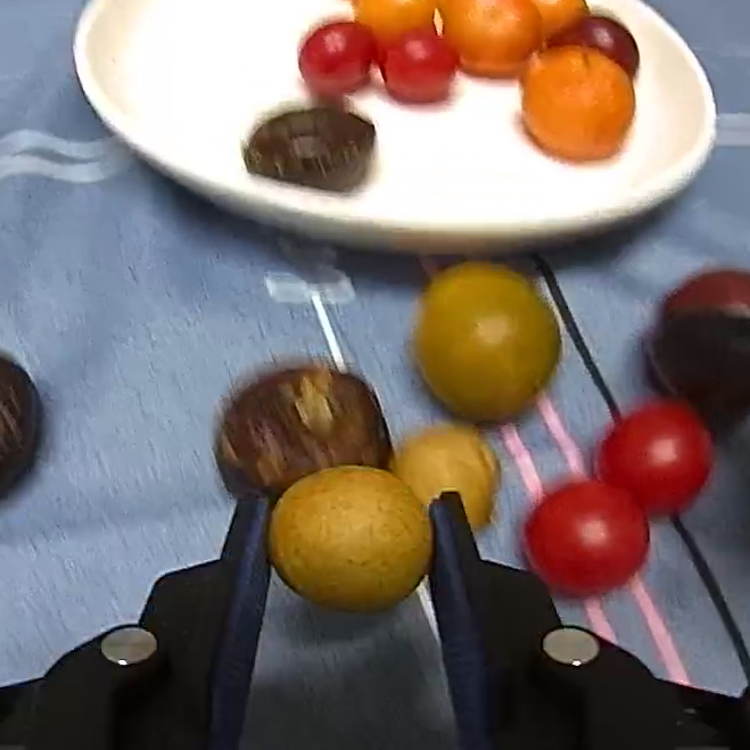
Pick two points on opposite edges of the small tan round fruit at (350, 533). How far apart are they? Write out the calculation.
Actual size ≈ 2.4 cm
Endpoints: (350, 467), (350, 610)
Size in the image = 610 - 467 = 143 px
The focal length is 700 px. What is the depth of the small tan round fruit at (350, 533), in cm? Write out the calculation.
Distance = focal length * actual size / size in the image = 700 * 2.4 / 143 = 11.7 cm
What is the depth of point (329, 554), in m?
0.107
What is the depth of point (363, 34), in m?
0.248
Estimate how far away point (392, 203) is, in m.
0.224
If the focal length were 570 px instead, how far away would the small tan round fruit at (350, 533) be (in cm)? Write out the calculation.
Distance = focal length * actual size / size in the image = 570 * 2.4 / 143 = 9.6 cm
